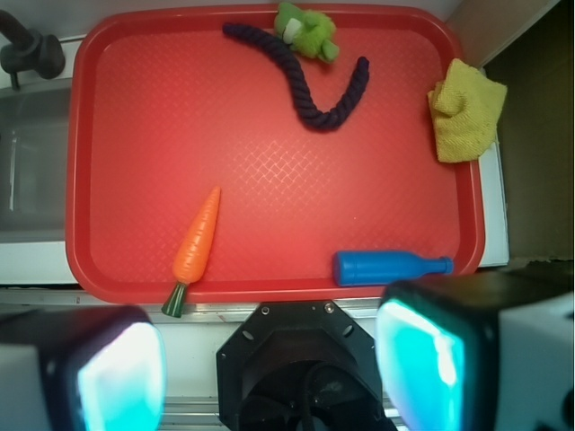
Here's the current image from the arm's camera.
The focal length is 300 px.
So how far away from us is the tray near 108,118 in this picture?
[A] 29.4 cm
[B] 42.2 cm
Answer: A
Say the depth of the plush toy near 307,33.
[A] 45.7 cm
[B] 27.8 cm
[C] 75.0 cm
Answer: B
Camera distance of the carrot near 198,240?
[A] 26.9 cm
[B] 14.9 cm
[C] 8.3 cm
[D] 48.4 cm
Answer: A
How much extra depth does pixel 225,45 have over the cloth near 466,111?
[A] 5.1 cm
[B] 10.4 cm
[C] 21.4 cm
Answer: A
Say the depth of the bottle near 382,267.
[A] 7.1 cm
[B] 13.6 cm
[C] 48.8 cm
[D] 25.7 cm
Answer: D
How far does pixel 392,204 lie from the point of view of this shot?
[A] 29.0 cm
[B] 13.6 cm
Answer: A
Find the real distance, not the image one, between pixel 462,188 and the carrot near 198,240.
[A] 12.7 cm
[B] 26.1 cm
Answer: B
